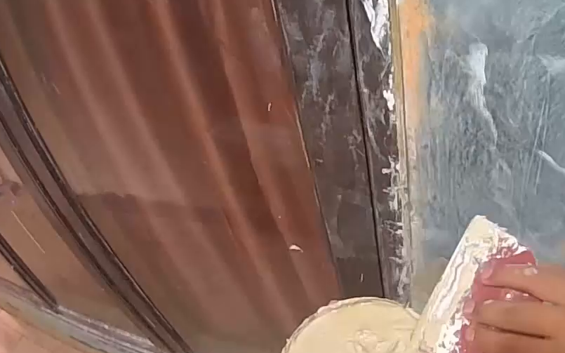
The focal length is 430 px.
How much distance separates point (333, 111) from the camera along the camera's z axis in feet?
1.456

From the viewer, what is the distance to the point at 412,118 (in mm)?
401

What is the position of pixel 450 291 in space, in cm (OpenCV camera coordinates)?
(13.5, 9.4, 32.3)

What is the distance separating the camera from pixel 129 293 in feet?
3.441

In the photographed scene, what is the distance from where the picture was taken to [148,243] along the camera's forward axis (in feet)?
4.016

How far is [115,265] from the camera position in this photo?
977 mm

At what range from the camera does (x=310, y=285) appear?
1.142m

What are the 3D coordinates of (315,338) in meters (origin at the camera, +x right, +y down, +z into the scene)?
(0.028, 0.149, 0.381)

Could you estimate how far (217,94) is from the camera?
33.41 inches

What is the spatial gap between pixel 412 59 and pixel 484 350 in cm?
25.0

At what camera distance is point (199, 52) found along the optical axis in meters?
0.780

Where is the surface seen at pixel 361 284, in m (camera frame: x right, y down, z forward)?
(0.116, 0.161, 0.625)

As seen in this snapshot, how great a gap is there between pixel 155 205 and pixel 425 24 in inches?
38.18

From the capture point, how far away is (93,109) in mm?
969
